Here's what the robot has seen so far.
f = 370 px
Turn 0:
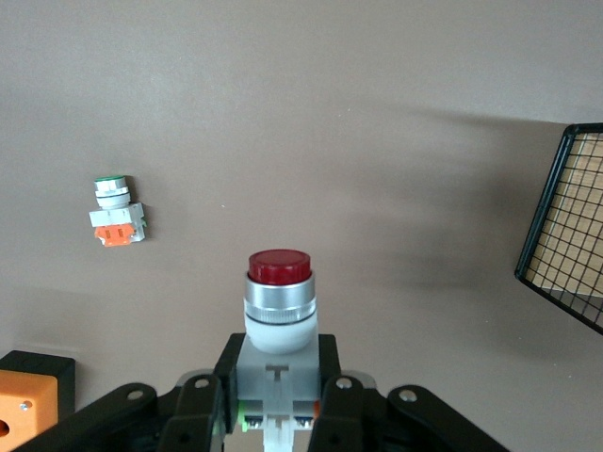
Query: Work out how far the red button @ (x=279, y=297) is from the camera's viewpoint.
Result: 13.0 cm.
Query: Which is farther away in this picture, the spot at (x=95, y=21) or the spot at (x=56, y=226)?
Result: The spot at (x=56, y=226).
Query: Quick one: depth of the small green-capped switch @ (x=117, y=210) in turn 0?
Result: 32.9 cm.
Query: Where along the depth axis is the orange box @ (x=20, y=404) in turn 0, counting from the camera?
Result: 34.1 cm.
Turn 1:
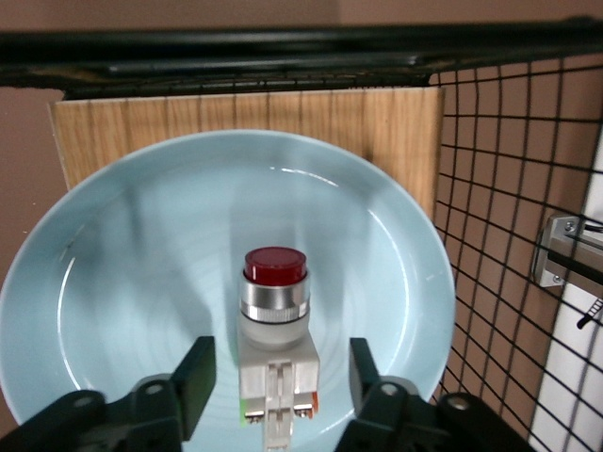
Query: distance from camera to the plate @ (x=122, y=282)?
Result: 14.6 cm.
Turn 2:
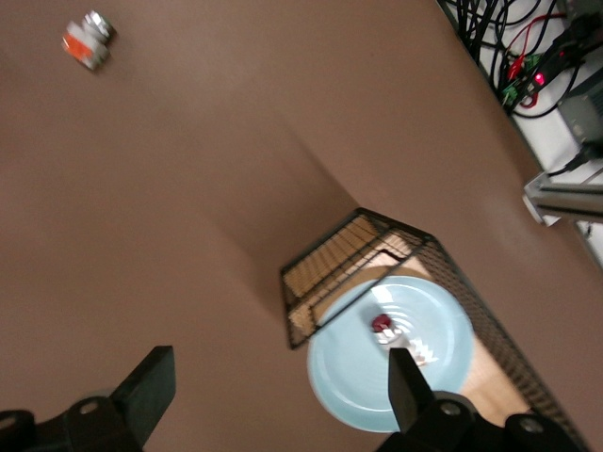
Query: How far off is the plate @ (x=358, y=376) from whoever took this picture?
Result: 41.6 cm.
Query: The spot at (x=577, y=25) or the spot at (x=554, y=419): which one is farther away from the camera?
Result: The spot at (x=577, y=25).
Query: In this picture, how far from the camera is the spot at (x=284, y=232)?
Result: 54.8 cm.
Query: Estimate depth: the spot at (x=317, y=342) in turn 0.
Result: 14.4 cm.
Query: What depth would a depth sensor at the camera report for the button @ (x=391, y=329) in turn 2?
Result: 41.0 cm.
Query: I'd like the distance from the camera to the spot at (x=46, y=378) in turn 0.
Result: 36.7 cm.
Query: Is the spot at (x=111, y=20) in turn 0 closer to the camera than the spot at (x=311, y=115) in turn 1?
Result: No.
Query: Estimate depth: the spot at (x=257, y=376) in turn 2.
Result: 57.8 cm.
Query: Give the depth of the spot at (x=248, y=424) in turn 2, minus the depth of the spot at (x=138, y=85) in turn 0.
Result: 26.2 cm.
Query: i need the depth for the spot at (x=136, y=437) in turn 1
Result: 8.6 cm.
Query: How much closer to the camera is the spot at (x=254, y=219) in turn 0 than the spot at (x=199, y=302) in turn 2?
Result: 19.2 cm.
